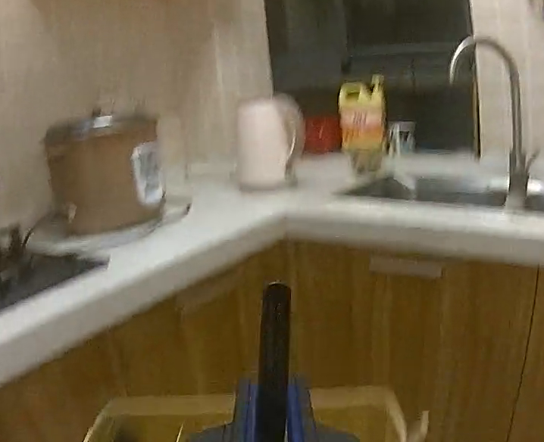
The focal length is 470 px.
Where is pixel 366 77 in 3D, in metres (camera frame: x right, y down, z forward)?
(0.298, -0.466, 1.427)

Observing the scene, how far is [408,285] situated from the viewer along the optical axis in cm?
84.9

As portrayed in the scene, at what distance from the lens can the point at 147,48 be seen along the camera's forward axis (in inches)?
53.24

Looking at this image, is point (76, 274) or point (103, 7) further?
point (103, 7)

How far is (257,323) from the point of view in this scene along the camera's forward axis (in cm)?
92.7

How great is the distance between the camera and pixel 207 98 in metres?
1.408

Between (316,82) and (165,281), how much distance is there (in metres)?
1.050

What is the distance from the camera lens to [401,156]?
139.2 cm

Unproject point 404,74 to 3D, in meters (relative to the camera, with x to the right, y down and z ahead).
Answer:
(0.403, -0.461, 1.354)

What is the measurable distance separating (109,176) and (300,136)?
50.0cm

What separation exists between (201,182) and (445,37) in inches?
34.49

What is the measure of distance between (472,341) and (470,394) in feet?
0.394

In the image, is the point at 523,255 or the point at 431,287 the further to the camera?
the point at 431,287

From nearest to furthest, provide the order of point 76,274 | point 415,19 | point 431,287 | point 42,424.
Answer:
point 42,424 → point 76,274 → point 431,287 → point 415,19

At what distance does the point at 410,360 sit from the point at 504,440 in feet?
0.894

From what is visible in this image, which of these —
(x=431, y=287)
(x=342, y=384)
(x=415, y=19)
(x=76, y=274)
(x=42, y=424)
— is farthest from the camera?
(x=415, y=19)

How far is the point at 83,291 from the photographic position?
1.991ft

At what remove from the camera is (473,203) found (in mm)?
1002

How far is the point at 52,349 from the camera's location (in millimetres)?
529

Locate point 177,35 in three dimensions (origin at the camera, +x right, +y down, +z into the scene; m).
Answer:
(-0.300, -0.605, 1.403)

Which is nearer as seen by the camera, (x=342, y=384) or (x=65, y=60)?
(x=342, y=384)

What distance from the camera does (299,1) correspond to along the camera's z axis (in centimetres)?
150.0

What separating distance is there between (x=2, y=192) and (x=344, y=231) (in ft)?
2.643
